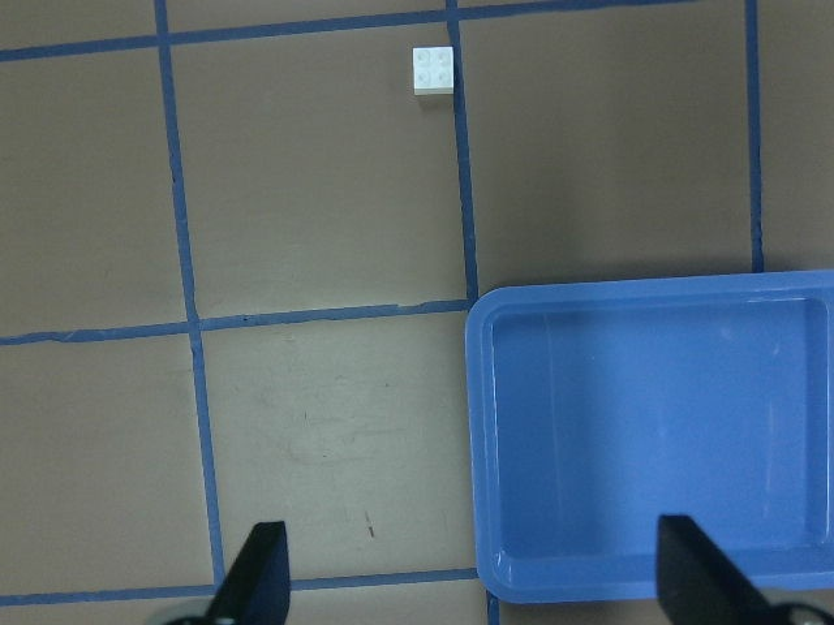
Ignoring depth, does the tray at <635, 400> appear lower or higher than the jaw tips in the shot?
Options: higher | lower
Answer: higher
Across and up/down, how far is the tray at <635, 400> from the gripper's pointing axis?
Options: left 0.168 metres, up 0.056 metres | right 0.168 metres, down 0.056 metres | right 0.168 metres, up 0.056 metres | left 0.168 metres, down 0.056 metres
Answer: right 0.168 metres, down 0.056 metres
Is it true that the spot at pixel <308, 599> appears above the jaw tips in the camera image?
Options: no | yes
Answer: no
